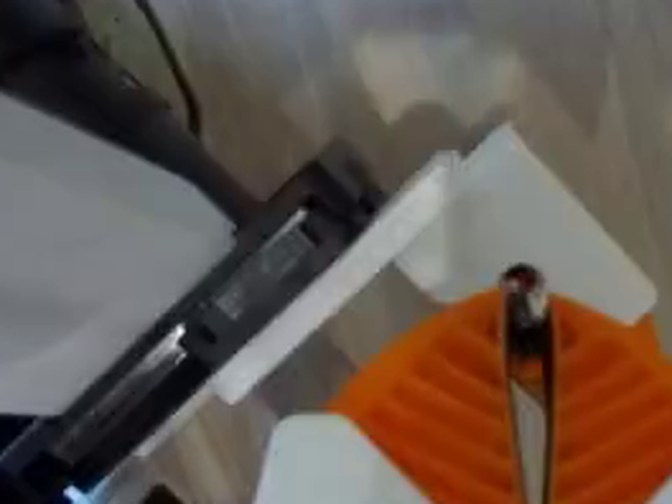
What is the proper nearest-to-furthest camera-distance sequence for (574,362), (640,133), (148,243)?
(574,362)
(148,243)
(640,133)

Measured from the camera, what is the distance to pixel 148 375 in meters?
0.22

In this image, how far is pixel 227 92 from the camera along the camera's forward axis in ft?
1.31

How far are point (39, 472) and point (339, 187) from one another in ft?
0.31

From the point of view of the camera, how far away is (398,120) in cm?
38.9

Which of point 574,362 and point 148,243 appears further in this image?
point 148,243

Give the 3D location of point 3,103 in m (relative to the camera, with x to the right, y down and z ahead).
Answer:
(-0.052, -0.024, 0.165)

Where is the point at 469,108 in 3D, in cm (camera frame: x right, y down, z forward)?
(5.5, -5.9, 38.1)

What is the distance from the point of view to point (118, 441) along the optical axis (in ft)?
0.74

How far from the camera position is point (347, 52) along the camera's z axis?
0.39 m

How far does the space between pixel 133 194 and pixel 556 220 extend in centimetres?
9.0

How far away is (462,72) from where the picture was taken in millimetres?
379

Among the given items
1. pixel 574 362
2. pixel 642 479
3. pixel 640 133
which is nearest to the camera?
pixel 642 479

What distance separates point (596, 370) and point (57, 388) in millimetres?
116

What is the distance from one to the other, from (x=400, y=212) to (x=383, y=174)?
0.640ft

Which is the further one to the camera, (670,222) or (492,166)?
(670,222)

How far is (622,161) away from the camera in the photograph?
1.225 feet

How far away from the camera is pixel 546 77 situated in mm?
372

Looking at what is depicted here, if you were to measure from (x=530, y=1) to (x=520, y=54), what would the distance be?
2.1 centimetres

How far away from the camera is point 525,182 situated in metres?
0.21

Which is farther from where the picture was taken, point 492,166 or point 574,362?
point 492,166

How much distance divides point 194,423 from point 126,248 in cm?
26.7

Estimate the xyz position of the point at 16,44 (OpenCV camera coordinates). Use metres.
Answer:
(-0.065, -0.043, 0.212)
